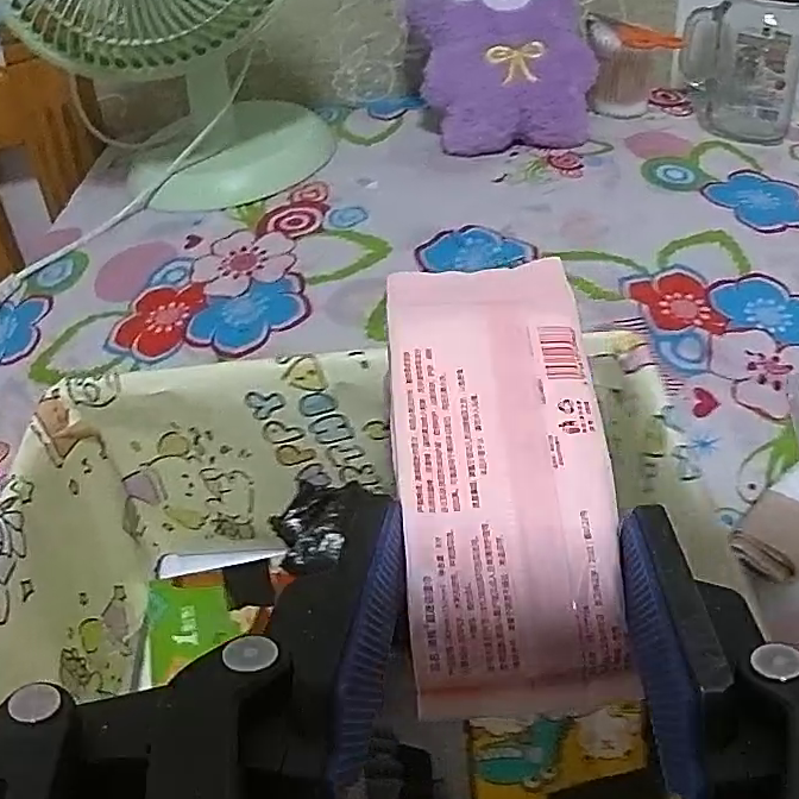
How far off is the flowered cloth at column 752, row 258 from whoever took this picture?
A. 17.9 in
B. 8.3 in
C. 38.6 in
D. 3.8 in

A

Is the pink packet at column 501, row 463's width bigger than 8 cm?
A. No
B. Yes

A

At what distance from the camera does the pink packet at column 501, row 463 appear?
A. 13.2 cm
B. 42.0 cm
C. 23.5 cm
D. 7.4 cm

A

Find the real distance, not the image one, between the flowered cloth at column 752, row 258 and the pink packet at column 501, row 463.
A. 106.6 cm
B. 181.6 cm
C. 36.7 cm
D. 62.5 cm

C

